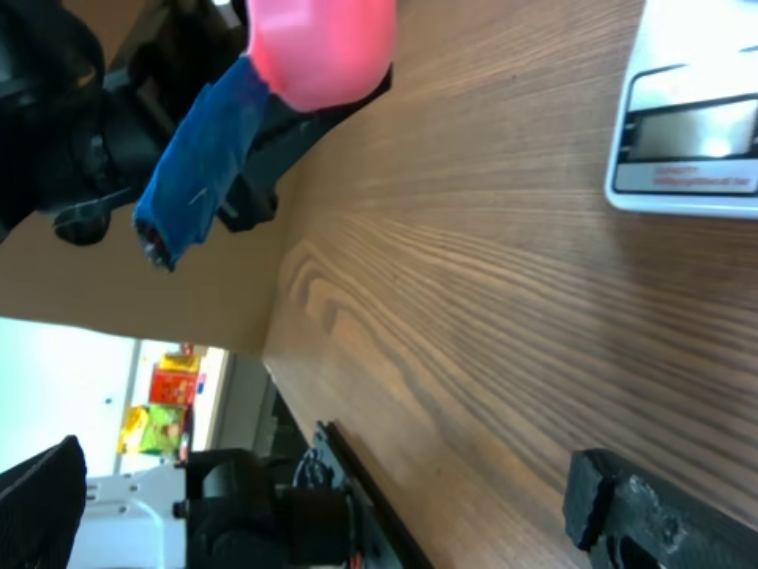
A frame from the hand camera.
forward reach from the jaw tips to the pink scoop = 0.116 meters
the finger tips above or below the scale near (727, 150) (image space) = Below
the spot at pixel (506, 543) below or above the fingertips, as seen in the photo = Below
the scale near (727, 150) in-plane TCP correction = Right: 0.152 meters; up: 0.036 meters
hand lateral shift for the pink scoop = Left: 0.005 meters
